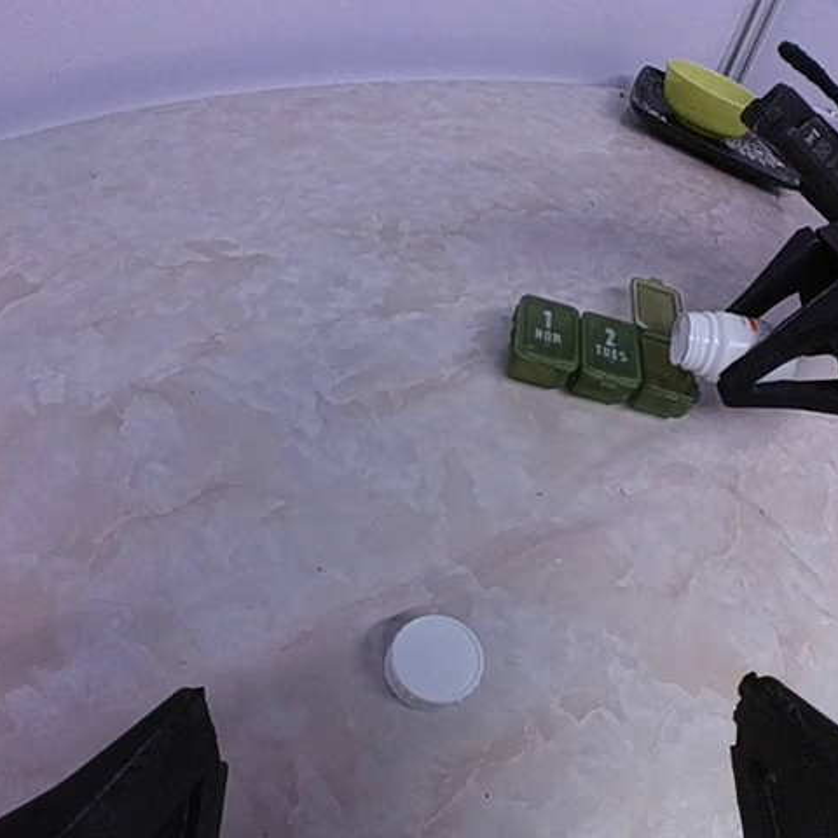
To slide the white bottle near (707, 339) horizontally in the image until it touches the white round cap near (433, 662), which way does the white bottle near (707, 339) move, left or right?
left

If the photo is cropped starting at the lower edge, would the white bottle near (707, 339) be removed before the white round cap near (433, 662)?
no

